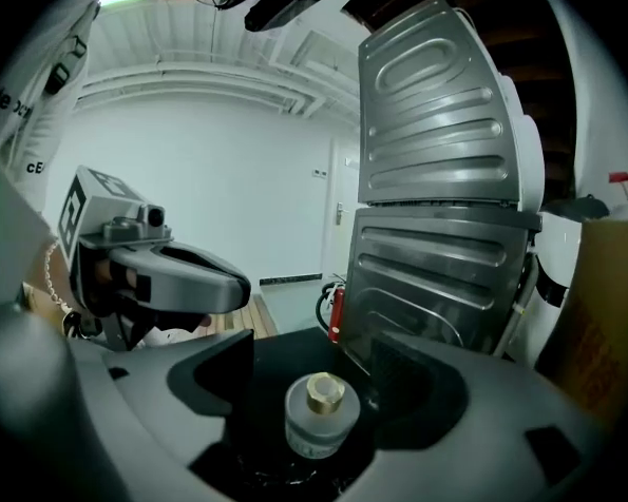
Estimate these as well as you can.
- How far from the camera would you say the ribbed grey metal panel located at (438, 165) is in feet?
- 1.0 ft.
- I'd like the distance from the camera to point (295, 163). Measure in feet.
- 5.9 ft.
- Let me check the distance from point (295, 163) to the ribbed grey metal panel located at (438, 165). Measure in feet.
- 5.8 ft.
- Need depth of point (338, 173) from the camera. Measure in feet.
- 6.8 ft.
